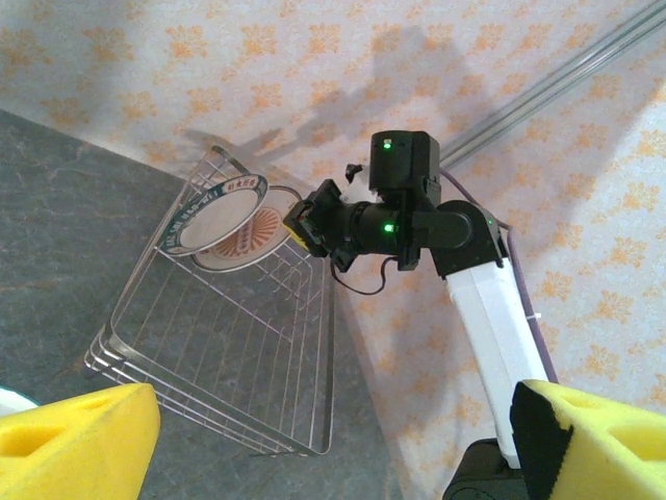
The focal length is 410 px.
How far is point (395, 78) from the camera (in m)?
0.686
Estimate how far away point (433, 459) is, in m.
0.803
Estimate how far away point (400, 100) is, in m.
0.731
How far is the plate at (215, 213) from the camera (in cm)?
59.5
